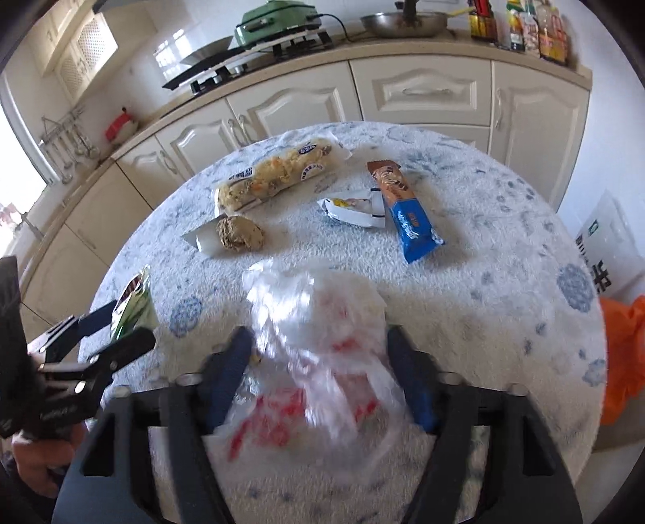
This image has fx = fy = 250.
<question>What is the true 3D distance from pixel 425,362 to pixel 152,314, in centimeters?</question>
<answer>18.2 centimeters</answer>
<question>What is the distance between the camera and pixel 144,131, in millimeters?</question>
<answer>732 millimeters</answer>
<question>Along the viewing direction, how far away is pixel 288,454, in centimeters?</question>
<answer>10.2 centimeters</answer>
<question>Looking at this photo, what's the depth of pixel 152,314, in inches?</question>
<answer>6.2 inches</answer>
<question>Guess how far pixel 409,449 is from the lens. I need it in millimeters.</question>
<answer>93 millimeters</answer>
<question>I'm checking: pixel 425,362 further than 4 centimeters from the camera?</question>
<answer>yes</answer>
